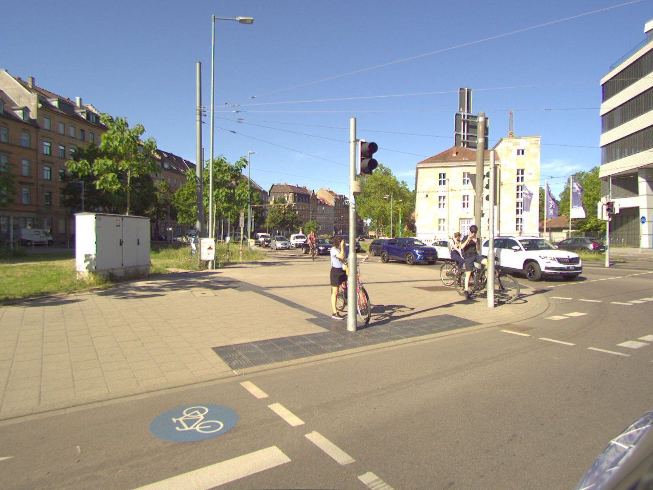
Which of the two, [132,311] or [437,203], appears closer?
[132,311]

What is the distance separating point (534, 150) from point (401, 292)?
59693mm

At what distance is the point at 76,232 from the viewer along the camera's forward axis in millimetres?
10602

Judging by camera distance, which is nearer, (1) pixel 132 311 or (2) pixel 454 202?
(1) pixel 132 311

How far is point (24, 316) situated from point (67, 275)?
13.5ft

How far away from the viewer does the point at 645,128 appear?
144 feet

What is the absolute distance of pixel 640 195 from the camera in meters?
47.8

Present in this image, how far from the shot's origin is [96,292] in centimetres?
912

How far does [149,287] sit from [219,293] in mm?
2005

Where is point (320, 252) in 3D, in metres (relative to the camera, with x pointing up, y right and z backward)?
(-0.63, -0.62, -35.78)

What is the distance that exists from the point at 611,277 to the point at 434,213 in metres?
50.8

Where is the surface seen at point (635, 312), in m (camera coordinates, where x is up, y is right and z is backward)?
(-1.34, 6.34, -8.84)

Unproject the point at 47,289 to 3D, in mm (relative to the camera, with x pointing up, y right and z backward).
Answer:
(-1024, -6599, -9165)

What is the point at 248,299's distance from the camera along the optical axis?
892 cm

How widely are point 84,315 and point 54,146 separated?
6186cm

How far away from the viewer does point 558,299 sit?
10816mm

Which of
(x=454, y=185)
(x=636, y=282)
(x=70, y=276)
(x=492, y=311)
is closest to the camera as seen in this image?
(x=492, y=311)

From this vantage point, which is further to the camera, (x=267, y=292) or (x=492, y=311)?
(x=267, y=292)

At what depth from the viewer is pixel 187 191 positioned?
64.1m

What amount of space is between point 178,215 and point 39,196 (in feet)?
66.3

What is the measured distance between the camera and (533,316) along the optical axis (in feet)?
28.1

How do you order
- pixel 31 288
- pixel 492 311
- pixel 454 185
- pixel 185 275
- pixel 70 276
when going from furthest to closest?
1. pixel 454 185
2. pixel 185 275
3. pixel 70 276
4. pixel 31 288
5. pixel 492 311

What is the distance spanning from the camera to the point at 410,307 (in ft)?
29.2
